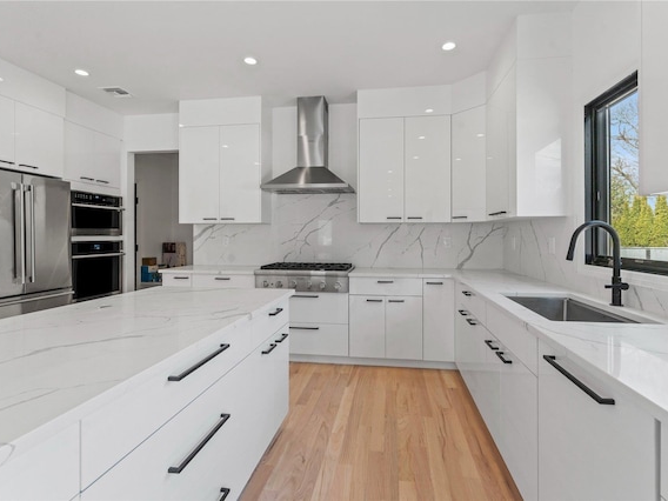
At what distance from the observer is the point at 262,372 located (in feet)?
5.80

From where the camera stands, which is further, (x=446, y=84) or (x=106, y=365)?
(x=446, y=84)

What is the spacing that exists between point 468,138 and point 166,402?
3.11 metres

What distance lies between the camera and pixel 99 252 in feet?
12.5

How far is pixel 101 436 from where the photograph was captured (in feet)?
2.55

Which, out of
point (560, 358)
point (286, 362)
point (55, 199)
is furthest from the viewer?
point (55, 199)

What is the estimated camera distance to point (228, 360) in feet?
4.60

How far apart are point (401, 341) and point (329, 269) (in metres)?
0.91

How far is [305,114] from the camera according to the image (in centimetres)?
370

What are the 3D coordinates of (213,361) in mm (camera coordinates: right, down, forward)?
(-416, 384, 1274)

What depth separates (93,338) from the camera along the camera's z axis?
43.3 inches

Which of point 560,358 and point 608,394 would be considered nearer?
point 608,394

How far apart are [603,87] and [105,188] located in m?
4.40

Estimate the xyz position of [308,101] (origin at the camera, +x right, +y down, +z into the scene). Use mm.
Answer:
(-252, -1491, 3677)

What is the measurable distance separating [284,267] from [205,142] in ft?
4.99

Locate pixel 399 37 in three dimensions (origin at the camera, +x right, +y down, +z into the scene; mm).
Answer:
(458, -1494, 2557)

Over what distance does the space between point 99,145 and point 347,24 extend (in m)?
2.97

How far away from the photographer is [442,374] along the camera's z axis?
3143 mm

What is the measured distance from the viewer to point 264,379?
1786 millimetres

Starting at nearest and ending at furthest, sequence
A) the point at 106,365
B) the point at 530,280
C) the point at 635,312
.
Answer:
1. the point at 106,365
2. the point at 635,312
3. the point at 530,280

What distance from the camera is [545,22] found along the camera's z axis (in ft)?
7.57

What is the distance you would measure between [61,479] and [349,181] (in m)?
3.46

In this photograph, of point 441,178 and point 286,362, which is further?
point 441,178
